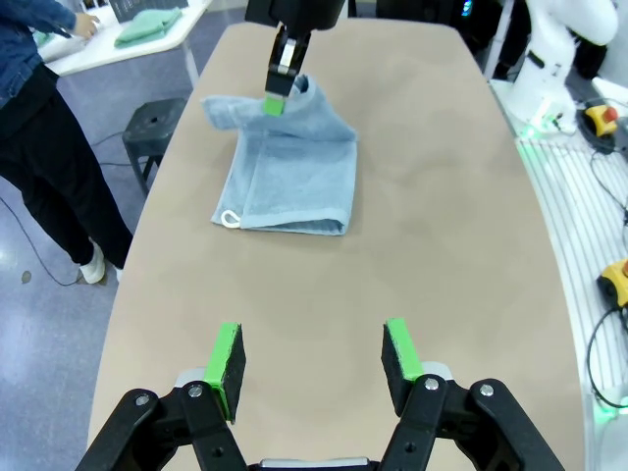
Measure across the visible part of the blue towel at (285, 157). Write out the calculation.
True span ≈ 18.4 cm
Endpoints: (233, 162), (356, 152)
Span in pixels = √((356 − 233)² + (162 − 152)²) = 123 px
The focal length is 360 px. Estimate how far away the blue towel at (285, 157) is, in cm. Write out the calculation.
Distance = focal length × true span / span in pixels = 360 × 18.4 / 123 = 53.9 cm
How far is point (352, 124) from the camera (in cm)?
56.1
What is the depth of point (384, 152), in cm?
52.5
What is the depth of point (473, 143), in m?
0.535
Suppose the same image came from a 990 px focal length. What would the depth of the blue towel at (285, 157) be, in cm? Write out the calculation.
Distance = focal length × true span / span in pixels = 990 × 18.4 / 123 = 148.1 cm
